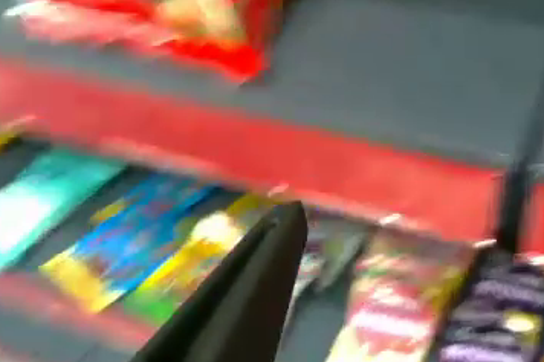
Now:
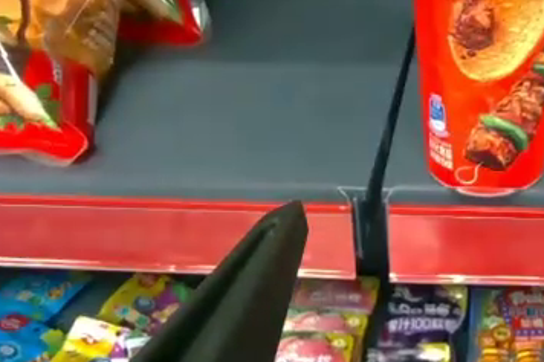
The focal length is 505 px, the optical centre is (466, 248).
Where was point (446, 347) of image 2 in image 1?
[535, 320]
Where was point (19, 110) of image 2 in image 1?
[206, 23]
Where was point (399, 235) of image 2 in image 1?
[542, 216]
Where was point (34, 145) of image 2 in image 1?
[214, 60]
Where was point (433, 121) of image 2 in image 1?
out of view
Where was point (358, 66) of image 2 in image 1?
[522, 25]
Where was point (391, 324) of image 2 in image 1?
[484, 285]
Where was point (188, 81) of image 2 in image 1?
[354, 16]
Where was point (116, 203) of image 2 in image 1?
[278, 129]
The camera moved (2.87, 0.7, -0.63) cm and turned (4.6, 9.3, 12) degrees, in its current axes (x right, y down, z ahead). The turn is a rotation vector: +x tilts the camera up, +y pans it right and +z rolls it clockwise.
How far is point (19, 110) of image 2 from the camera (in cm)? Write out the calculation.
Match in image 1: (206, 23)
Lens distortion: too large to triangulate
Depth: about 27.2 cm
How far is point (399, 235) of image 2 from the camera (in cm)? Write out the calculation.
Match in image 1: (542, 216)
Lens distortion: small
With the camera's turn undone = (542, 216) rotated by (-4.6, -9.3, -12) degrees = (456, 250)
Shift in x = 456 - 399 = 57 px
Pixels from centre = 456 - 466 = -10 px
Depth = (focal length * move right - pixels from centre * move ahead) / shift = (505 * 2.87 - (-10) * (-0.63)) / 57 = (1449.35 - 6.3) / 57 = 1443.05 / 57 = 25.3 cm
